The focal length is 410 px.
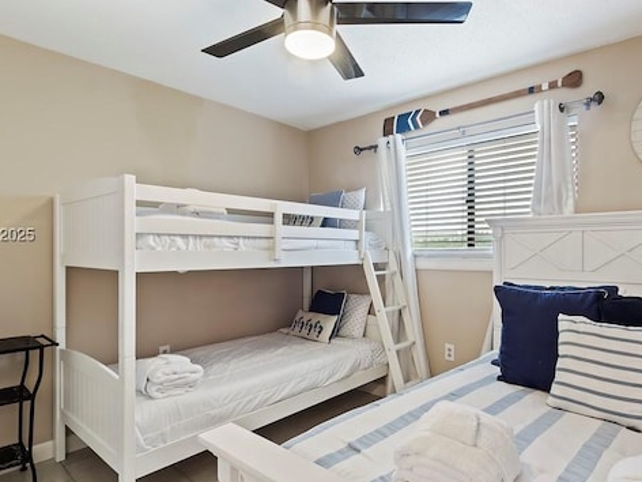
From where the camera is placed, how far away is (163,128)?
304 centimetres

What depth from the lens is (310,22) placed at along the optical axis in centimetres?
151

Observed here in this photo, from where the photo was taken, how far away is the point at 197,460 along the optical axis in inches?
98.5

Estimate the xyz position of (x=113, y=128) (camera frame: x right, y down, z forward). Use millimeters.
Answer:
(-1322, -726, 2816)

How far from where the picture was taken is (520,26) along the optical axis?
81.1 inches

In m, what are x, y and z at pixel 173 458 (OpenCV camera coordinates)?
(-0.68, 1.01, 2.02)

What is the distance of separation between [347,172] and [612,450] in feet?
9.46

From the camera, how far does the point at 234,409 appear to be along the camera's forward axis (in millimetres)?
2225

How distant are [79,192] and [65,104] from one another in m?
0.72

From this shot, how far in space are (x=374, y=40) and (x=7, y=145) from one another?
82.9 inches

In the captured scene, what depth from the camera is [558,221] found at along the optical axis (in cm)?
222

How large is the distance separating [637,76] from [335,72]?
177 centimetres

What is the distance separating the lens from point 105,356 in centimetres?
277

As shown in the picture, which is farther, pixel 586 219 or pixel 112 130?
pixel 112 130

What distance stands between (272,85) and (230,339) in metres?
1.95

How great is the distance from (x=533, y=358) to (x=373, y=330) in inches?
64.0

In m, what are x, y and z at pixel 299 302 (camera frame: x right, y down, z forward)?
(-0.18, 0.57, 3.88)

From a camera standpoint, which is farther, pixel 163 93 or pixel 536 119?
pixel 163 93

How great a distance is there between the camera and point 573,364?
1.43 meters

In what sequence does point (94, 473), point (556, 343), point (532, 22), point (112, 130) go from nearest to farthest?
1. point (556, 343)
2. point (532, 22)
3. point (94, 473)
4. point (112, 130)

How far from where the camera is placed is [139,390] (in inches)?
84.5

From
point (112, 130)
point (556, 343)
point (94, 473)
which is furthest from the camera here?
point (112, 130)

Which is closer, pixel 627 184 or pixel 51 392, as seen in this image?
pixel 627 184
